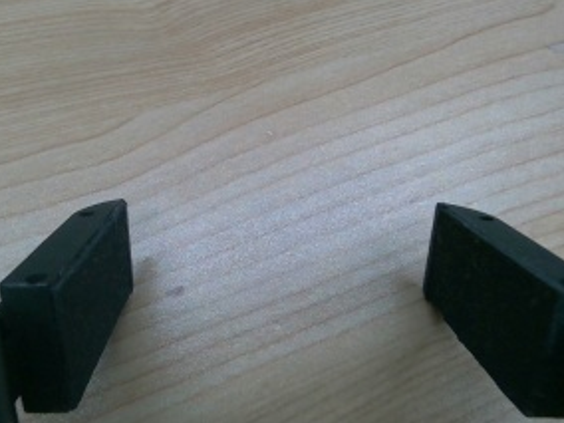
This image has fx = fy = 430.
Question: How far away does point (286, 308) sit from the point where this was shot?
A. 11 cm
B. 7 cm
C. 5 cm
Answer: A. 11 cm

Question: Give the 3D distance separating point (563, 10) and point (96, 410).
A. 12 cm
B. 8 cm
C. 20 cm
Answer: C. 20 cm

Question: Point (531, 374) vs point (509, 76): is the first one farther from the camera?
A. No
B. Yes
Answer: A. No

Question: From where this photo was taken, how far away is point (181, 28)?
A. 15 cm
B. 7 cm
C. 1 cm
D. 3 cm
Answer: A. 15 cm

Question: How far apart, point to point, are point (286, 308) and point (509, 76)?
A. 3 cm
B. 2 cm
C. 11 cm
D. 6 cm
Answer: C. 11 cm

Question: Checking: how far is point (96, 410) from my camera right now?
A. 18 cm
B. 9 cm
Answer: B. 9 cm

Question: Need depth of point (563, 10) from the camera.
A. 17 cm
B. 5 cm
C. 11 cm
D. 8 cm
Answer: A. 17 cm

